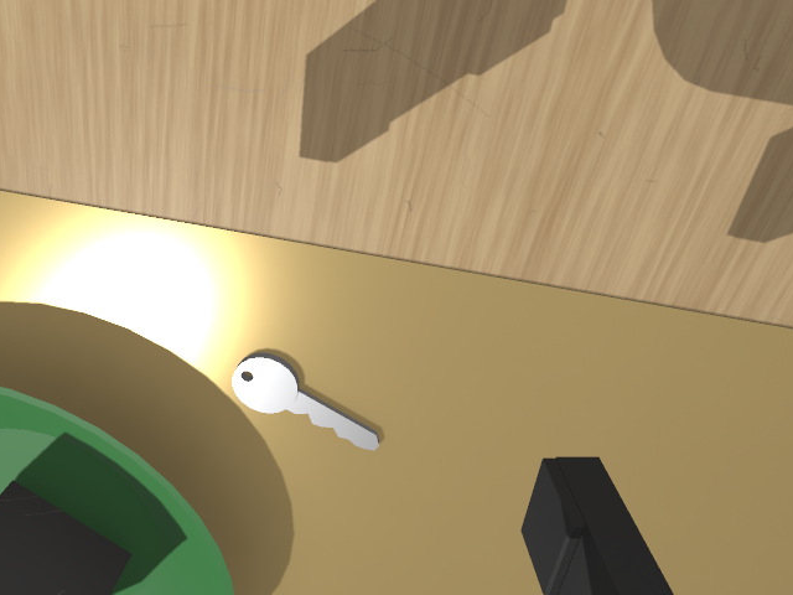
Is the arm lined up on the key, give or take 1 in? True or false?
False
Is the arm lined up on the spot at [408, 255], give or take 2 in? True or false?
True
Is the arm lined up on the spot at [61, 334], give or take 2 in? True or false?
False
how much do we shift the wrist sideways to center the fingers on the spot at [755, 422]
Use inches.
right: 5.5
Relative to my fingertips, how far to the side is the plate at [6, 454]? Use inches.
left: 4.1
